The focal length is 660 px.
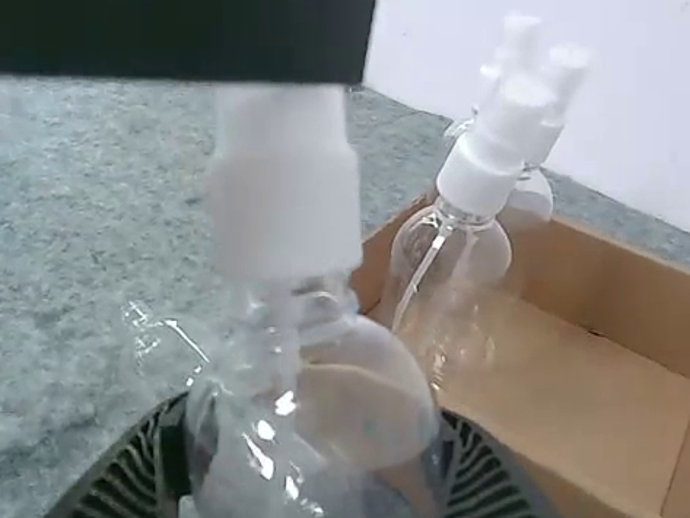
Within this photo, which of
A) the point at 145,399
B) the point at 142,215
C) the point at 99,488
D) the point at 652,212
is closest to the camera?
the point at 99,488

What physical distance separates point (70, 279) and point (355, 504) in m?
0.236

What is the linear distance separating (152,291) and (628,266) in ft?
0.736

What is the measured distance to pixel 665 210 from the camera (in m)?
0.486

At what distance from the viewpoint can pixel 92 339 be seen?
27.3 centimetres

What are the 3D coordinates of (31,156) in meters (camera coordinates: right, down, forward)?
(-0.181, -0.059, 0.380)

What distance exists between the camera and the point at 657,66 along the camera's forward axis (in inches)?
18.00

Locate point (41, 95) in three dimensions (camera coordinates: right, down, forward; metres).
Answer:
(-0.202, -0.109, 0.439)

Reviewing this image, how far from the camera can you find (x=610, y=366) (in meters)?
0.319

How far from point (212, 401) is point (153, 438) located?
11 mm

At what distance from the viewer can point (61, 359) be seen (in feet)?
0.865

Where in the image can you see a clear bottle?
(309, 454)

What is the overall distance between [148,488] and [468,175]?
0.165 metres

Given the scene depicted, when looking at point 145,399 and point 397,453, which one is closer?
point 397,453

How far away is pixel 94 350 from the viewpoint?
0.269m

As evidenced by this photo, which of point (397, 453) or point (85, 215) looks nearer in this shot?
point (397, 453)

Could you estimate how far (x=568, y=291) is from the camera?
339 mm

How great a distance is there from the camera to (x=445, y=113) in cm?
57.5
